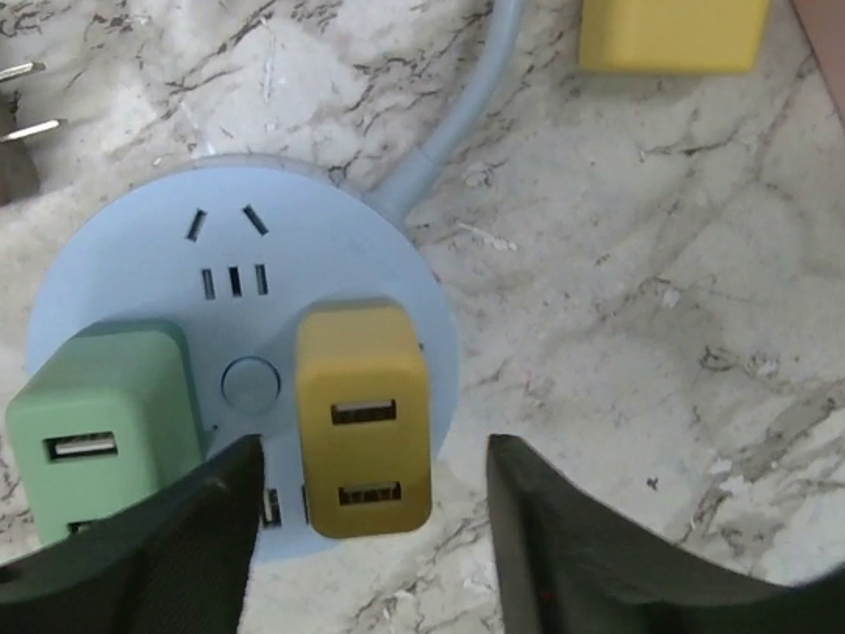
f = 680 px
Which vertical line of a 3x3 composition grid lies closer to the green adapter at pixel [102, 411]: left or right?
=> left
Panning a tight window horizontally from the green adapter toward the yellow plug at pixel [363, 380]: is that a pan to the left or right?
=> right
